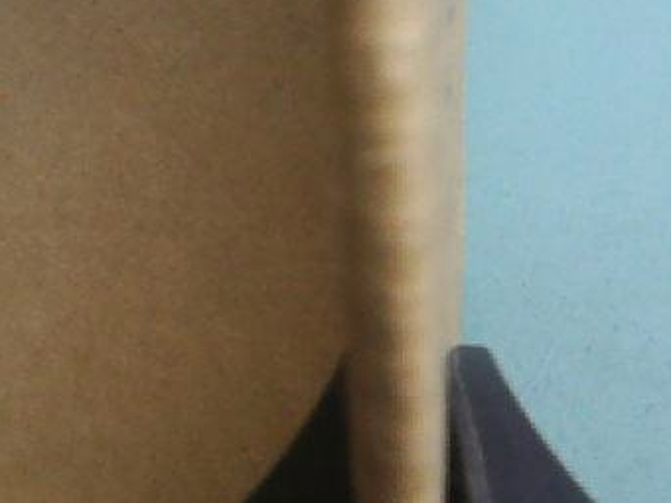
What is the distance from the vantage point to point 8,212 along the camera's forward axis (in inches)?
6.72

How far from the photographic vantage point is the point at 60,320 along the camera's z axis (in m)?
0.18

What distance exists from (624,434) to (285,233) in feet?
0.77

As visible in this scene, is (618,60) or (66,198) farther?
(618,60)

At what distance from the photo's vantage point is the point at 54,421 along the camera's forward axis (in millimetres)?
183

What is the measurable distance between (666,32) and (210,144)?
28.9 centimetres

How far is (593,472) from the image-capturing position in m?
0.35

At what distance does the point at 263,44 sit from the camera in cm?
15.3

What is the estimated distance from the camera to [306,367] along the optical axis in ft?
0.56

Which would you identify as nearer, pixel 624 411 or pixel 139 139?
pixel 139 139

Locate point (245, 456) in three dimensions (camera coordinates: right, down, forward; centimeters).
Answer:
(-1.6, 3.6, 18.0)

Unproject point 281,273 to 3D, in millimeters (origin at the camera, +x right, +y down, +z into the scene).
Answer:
(-9, 4, 165)

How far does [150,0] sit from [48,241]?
0.05 metres

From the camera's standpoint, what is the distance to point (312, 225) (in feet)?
0.53

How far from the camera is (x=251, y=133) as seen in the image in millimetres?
159

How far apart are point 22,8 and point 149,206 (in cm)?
3.7

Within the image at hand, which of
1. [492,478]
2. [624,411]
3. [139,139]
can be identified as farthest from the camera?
[624,411]

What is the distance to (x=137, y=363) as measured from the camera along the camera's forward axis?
17.6 cm

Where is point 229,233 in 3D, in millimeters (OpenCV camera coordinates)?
(-18, -3, 165)

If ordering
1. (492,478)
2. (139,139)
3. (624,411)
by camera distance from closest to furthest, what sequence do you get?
(492,478), (139,139), (624,411)

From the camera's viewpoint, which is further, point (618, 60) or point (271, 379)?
point (618, 60)

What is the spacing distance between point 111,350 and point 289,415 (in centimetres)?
3.3
